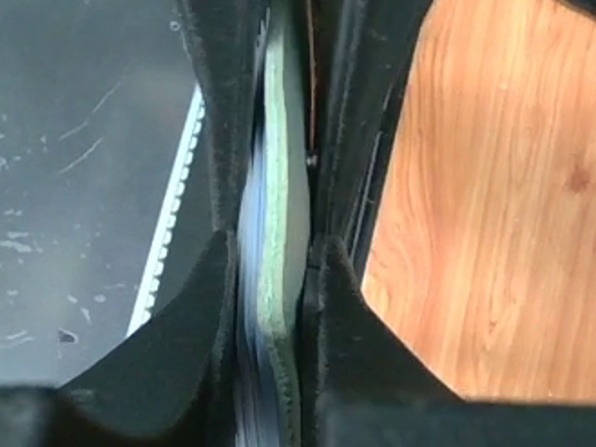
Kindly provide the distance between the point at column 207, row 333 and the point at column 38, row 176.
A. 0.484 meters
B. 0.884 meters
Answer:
A
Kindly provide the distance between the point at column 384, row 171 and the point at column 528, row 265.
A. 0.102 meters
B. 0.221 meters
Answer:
A
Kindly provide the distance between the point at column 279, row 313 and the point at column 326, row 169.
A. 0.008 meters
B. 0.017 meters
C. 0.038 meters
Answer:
C
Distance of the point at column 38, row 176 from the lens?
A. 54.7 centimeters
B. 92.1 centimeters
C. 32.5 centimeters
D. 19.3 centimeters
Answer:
A
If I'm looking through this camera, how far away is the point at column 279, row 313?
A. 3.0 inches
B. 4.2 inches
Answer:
B
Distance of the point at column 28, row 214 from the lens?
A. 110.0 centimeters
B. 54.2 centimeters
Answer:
B
